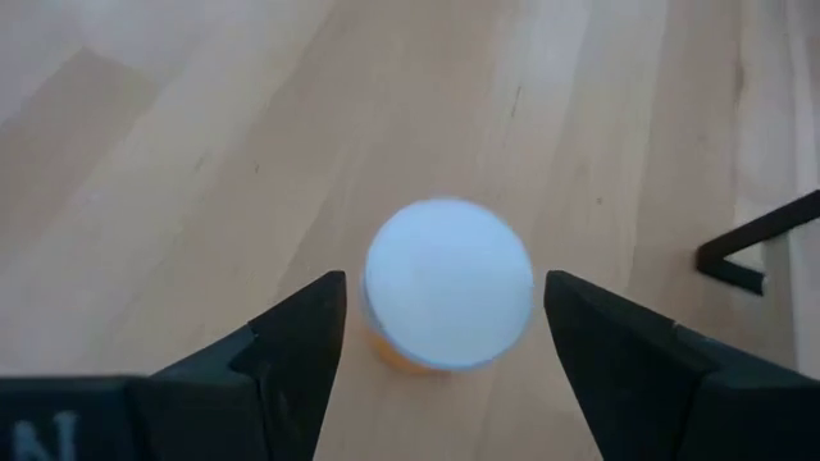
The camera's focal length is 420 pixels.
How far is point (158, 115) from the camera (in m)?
0.191
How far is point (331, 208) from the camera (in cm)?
18.2
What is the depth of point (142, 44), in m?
0.207
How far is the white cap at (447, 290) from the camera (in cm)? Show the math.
True size: about 4.5 cm
Endpoints: (447, 199), (447, 369)
Size in pixels = 369 - 199 = 170 px
Depth = focal length * true size / size in pixels = 420 * 4.5 / 170 = 11.1 cm
